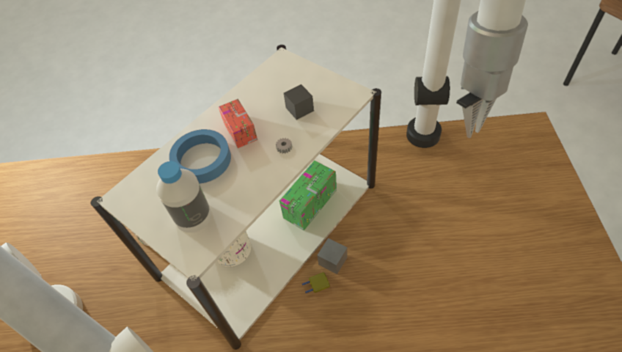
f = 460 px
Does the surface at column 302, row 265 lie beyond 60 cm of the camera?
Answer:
Yes
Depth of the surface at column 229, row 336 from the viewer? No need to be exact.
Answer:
85 cm
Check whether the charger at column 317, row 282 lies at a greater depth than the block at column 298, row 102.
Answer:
Yes
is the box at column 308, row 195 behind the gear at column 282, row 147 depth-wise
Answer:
Yes
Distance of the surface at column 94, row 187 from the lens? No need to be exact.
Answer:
118 cm
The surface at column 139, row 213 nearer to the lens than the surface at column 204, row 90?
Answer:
Yes
